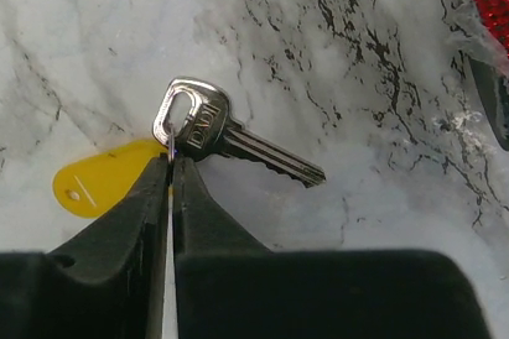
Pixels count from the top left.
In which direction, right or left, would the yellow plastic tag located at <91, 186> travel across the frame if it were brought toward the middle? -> right
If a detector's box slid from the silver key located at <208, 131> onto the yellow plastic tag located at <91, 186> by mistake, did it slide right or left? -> left
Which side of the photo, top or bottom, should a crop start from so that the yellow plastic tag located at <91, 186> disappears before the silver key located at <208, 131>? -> bottom
